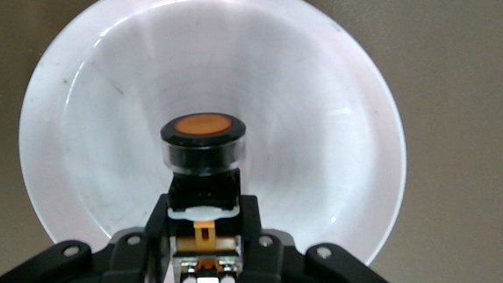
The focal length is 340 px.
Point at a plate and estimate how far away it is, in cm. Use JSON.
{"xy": [171, 47], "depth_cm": 16.1}
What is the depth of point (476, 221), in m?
0.181
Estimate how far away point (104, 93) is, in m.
0.170
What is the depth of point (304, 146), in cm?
17.1
